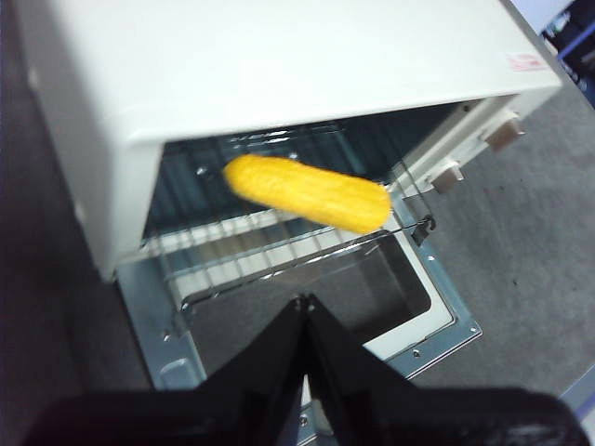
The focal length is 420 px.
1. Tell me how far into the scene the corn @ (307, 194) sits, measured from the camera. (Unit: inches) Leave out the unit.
11.1
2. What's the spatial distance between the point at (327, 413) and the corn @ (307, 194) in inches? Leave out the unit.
7.9
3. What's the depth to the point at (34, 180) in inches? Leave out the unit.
13.6
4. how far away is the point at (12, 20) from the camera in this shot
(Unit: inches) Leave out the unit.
16.1
